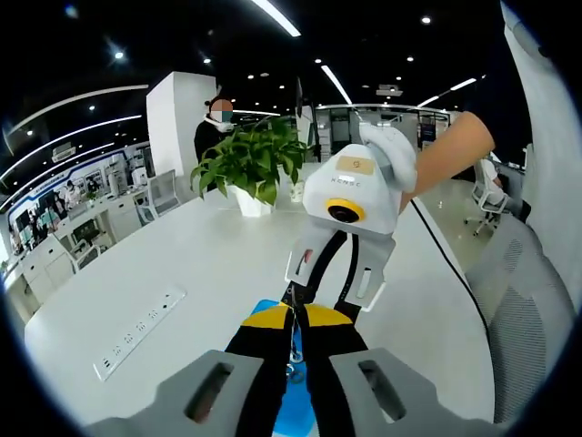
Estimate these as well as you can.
The front-to-back separation from pixel (287, 299) back to pixel (175, 233) is 45 centimetres.
Between pixel (367, 309) and pixel (329, 76), the one lying at greater depth is pixel (329, 76).
Measured from the camera, pixel (416, 262) is 35 centimetres away.
Looking through the camera, pixel (432, 199) is about 278 centimetres away.
By my estimate, pixel (339, 118) is 516 centimetres from the camera.
The straight-line distance between pixel (287, 299) and pixel (339, 118) is 605 centimetres.
